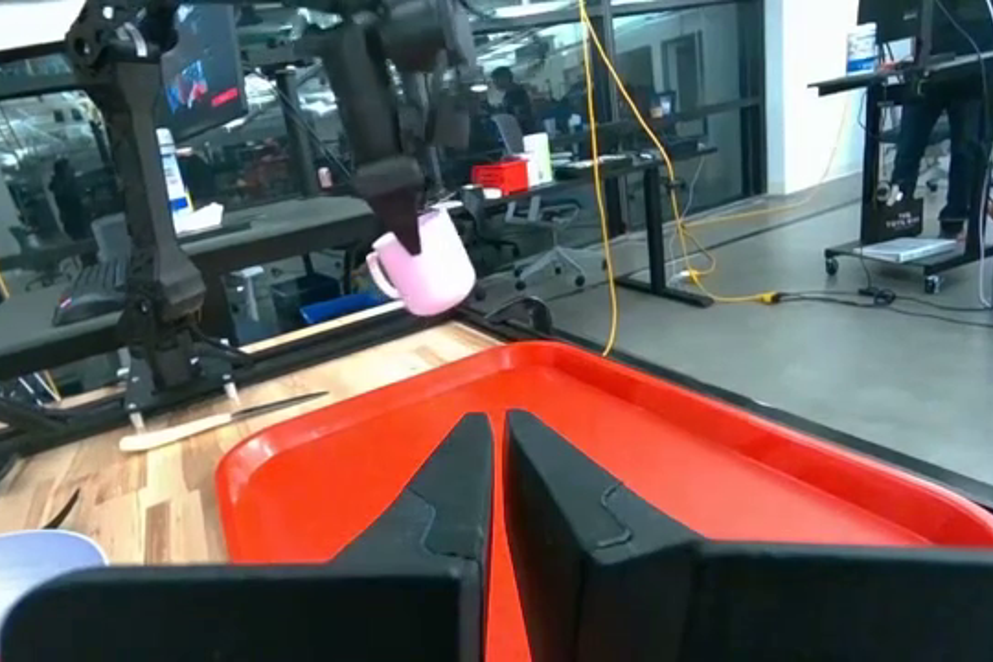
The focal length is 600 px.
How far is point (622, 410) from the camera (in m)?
0.508
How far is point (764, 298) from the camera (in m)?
3.297
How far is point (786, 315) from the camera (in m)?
3.063
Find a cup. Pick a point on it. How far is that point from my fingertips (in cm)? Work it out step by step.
Where the fingertips would meet: at (495, 434), depth ≈ 10.9 cm
Cup: at (425, 262), depth ≈ 59.8 cm
Ahead = object depth - fingertip depth = 59.8 - 10.9 = 48.9 cm
Right of the fingertips ≈ -2.2 cm
Down from the fingertips ≈ -9.0 cm
Straight-line distance = sqrt(ahead^2 + right^2 + down^2) = sqrt(48.9^2 + (-2.2)^2 + (-9.0)^2) = 49.8 cm
